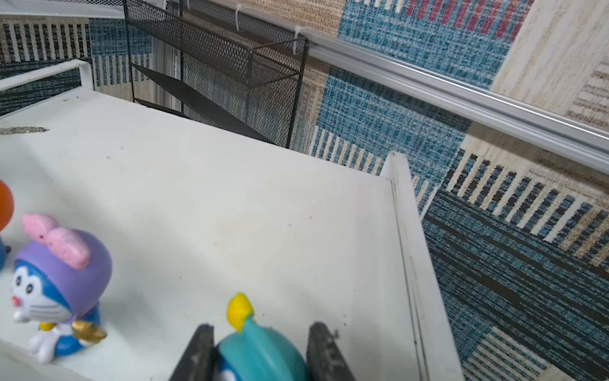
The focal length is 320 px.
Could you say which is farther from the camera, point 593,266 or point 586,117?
point 593,266

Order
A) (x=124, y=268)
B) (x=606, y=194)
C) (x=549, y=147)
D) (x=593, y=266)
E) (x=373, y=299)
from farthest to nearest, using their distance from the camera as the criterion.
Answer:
1. (x=593, y=266)
2. (x=606, y=194)
3. (x=549, y=147)
4. (x=373, y=299)
5. (x=124, y=268)

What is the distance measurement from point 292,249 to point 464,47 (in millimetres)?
353

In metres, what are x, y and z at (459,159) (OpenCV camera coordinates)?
(0.203, -0.041, 0.459)

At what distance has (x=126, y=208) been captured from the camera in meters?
0.169

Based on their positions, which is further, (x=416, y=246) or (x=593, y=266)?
(x=593, y=266)

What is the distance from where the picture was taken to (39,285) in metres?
0.087

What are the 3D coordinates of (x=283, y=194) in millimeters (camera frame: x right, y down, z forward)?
(-15, 2, 219)

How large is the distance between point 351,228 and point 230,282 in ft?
0.284

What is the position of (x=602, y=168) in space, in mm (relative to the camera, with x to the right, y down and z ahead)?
(271, -21, 335)

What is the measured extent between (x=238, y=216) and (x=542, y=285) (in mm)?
441

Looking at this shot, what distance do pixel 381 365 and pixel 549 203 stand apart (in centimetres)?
38.1

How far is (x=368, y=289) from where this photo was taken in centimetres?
17.3

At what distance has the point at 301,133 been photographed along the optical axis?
58.9 cm

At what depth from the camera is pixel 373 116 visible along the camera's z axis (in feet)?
1.646

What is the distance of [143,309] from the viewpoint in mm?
129

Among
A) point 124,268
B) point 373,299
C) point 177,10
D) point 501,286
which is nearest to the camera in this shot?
point 124,268

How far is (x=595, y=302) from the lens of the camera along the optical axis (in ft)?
1.430

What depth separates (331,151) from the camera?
0.566 meters

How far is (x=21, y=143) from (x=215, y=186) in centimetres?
13.2

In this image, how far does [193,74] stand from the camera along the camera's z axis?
0.681 metres

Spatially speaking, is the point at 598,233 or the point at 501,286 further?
the point at 501,286

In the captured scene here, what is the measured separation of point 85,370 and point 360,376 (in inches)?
4.06
